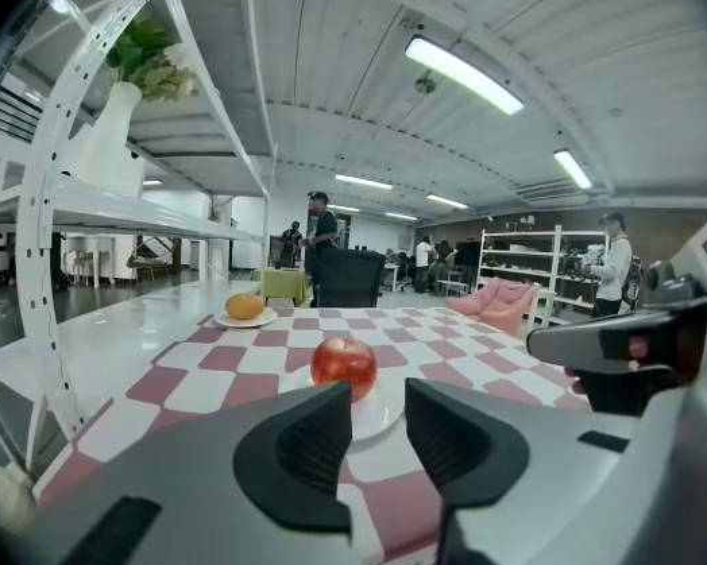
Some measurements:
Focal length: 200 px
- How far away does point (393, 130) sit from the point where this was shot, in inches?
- 102.0 in.
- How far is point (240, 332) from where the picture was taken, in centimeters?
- 41.0 cm.
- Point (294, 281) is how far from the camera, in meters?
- 2.470 m.
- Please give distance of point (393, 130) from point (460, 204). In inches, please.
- 122.3 in.
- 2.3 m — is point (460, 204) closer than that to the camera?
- No.
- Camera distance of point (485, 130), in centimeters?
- 208.8 cm.
